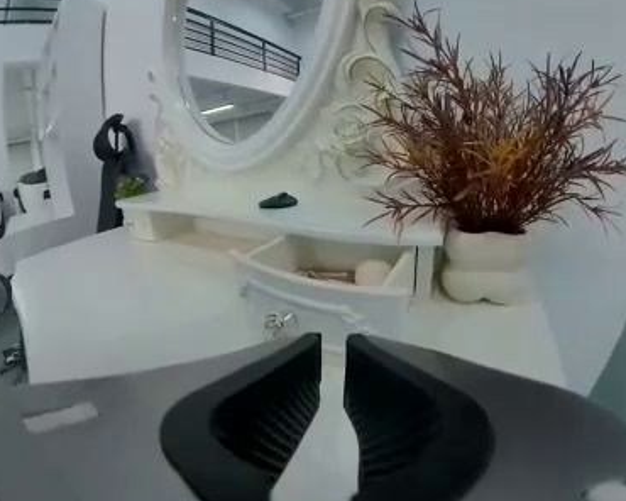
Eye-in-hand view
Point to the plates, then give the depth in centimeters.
No plates in view, so I can't say.
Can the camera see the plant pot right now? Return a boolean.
True
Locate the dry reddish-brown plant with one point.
x=488, y=149
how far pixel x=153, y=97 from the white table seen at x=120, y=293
The distance from pixel x=153, y=97 to the white table seen at x=120, y=293 is 50cm.
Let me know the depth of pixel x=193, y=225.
Measured from the camera, pixel x=193, y=225 is 58cm away.
